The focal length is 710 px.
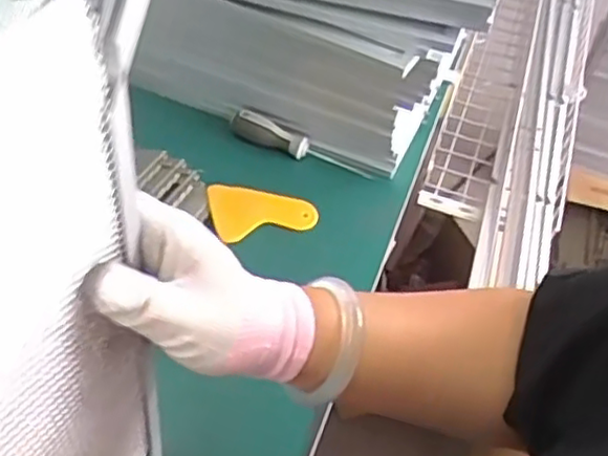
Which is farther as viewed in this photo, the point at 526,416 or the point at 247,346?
the point at 526,416

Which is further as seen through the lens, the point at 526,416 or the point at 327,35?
the point at 327,35

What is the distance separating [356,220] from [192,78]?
235mm

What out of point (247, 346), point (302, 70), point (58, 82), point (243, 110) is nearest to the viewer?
point (58, 82)

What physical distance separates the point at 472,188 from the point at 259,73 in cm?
44.3

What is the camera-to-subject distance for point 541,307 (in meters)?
0.416

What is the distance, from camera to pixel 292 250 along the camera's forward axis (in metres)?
0.679

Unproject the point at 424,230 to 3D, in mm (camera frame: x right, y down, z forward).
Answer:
(222, 4, 1321)

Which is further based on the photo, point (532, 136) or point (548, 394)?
point (532, 136)

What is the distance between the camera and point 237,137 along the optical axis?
0.748 meters

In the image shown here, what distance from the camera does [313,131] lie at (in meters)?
0.733

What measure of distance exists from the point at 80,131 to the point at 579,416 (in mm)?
254

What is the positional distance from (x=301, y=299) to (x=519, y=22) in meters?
1.020

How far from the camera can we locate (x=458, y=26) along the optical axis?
58.3 cm

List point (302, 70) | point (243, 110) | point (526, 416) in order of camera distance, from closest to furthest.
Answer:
point (526, 416) → point (302, 70) → point (243, 110)

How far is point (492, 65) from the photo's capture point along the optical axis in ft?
3.910

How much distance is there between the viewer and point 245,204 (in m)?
0.696

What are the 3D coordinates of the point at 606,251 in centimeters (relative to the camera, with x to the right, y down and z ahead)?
(51.0, 3.9, 121.6)

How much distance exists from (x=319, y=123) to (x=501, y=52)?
24.17 inches

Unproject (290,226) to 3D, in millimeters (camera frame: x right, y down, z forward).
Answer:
(-13, -1, 696)

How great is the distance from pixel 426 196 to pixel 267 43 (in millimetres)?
407

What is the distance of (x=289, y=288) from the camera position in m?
0.385

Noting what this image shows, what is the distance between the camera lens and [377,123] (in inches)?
27.29
